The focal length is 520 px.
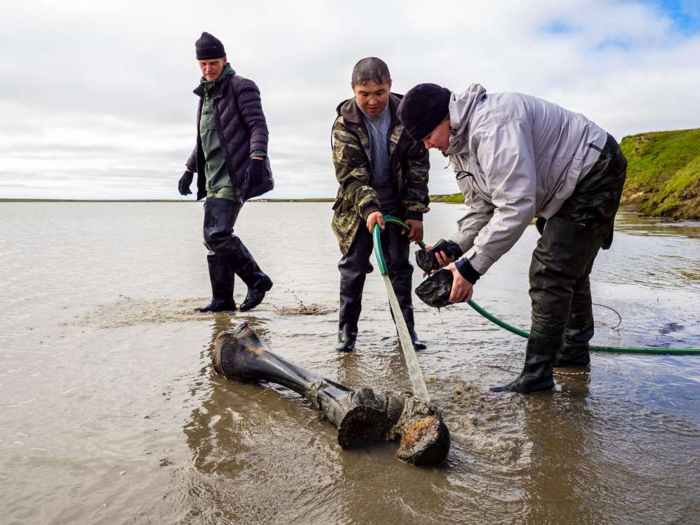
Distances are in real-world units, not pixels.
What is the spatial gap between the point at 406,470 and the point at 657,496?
1.06m

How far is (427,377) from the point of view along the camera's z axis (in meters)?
3.68

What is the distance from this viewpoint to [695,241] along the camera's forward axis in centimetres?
1251

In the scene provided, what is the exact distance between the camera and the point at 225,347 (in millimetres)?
3689

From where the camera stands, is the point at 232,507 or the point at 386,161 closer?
the point at 232,507

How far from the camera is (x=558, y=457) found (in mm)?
2540

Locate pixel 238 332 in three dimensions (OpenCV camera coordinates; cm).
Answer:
(-81, 51, 375)

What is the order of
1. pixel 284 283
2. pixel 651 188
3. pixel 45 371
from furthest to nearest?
pixel 651 188, pixel 284 283, pixel 45 371

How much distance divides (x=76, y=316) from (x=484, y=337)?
4398mm

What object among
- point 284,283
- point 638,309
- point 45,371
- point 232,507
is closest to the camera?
point 232,507

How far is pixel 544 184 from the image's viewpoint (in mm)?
3189

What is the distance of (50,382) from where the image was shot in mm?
3626

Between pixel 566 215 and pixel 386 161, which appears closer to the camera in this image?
pixel 566 215

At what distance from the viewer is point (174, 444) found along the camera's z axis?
270 centimetres

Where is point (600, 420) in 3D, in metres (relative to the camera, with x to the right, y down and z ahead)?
(1.45, 0.91, 2.98)

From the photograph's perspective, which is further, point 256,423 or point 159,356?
point 159,356

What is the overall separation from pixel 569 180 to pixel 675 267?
23.4ft

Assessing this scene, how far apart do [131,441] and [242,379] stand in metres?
0.96

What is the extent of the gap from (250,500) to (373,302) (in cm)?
453

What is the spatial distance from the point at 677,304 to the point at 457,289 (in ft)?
14.6

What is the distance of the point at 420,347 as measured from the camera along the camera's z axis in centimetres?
451

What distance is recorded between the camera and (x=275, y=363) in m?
3.44

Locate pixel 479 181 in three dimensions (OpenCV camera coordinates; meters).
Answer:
(0.83, -0.52, 3.32)
